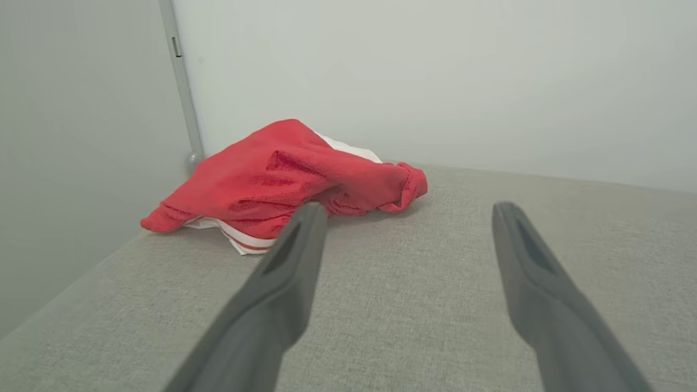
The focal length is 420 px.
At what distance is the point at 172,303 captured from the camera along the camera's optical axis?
33.7 cm

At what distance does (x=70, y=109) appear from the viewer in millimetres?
643

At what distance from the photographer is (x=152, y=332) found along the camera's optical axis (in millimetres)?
313

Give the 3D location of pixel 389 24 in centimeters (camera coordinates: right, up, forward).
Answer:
(6.5, 27.6, 66.8)

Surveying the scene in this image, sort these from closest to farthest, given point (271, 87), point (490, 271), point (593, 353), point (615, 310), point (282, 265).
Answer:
1. point (593, 353)
2. point (282, 265)
3. point (615, 310)
4. point (490, 271)
5. point (271, 87)

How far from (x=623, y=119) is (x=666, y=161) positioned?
0.105 m

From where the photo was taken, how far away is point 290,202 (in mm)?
350

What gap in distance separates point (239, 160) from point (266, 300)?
30.4 centimetres

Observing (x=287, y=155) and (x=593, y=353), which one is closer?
(x=593, y=353)

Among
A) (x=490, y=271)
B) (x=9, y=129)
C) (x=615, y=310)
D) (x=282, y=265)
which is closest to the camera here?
(x=282, y=265)

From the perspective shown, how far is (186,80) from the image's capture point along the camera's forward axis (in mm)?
834

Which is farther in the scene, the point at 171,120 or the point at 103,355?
the point at 171,120

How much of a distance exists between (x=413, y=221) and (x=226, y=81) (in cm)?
56.3

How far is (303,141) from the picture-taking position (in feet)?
1.329

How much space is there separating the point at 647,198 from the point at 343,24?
52.3cm

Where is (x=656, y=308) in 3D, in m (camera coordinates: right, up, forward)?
(0.217, -0.081, 0.265)

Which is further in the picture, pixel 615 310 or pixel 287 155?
pixel 287 155

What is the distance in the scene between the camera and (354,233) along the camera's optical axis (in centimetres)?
38.6

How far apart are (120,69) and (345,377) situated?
0.645 meters

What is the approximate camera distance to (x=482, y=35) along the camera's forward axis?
0.624m

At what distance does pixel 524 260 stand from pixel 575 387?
27 mm

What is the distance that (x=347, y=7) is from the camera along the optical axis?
679mm

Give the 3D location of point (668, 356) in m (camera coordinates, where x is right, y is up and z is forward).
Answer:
(0.199, -0.102, 0.232)
